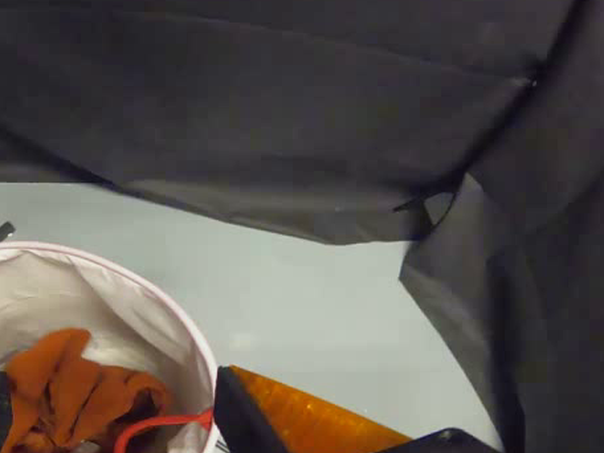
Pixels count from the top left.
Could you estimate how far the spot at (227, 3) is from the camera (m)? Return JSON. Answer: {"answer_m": 0.55}
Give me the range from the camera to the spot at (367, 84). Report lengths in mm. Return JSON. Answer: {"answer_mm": 746}
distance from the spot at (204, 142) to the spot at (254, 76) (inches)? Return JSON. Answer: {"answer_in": 8}
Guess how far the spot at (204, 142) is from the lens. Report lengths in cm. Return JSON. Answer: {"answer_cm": 81}
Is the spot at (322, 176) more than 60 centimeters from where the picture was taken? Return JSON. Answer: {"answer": true}
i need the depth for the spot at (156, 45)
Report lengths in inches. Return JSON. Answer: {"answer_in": 23}
